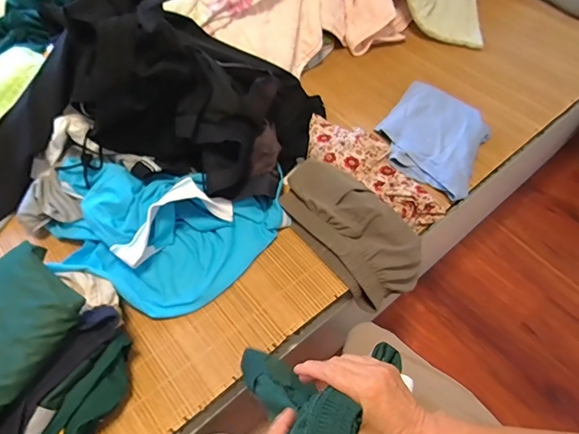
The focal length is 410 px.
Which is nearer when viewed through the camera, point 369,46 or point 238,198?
point 238,198

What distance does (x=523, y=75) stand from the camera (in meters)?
1.106

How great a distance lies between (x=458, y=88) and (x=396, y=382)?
0.923 metres

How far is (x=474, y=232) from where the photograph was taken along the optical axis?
132.8 cm

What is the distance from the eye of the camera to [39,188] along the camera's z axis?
75.4cm

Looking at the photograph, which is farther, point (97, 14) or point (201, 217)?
point (201, 217)

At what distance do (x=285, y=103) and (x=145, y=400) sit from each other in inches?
24.25

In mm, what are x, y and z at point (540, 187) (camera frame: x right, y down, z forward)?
(878, -102, 1436)

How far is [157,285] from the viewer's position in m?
0.735

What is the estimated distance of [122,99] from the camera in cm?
67.2

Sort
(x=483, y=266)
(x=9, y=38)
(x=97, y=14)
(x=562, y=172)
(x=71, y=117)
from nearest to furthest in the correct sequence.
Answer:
1. (x=97, y=14)
2. (x=71, y=117)
3. (x=9, y=38)
4. (x=483, y=266)
5. (x=562, y=172)

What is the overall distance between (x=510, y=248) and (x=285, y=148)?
0.853m

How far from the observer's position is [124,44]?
2.040 feet

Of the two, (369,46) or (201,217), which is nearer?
(201,217)

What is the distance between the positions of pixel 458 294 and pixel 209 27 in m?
0.976

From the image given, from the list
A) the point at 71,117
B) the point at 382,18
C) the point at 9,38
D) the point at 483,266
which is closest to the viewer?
the point at 71,117

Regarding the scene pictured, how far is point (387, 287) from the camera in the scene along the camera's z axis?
2.542 ft

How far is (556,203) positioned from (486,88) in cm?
58.2

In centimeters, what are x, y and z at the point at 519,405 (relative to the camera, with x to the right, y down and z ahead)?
(57.1, 46.8, 102.0)

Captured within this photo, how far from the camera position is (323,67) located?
43.01 inches

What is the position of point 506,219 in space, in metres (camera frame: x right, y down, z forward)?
(0.709, 0.009, 1.344)

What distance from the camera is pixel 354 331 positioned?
0.711 meters

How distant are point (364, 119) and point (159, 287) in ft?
2.009
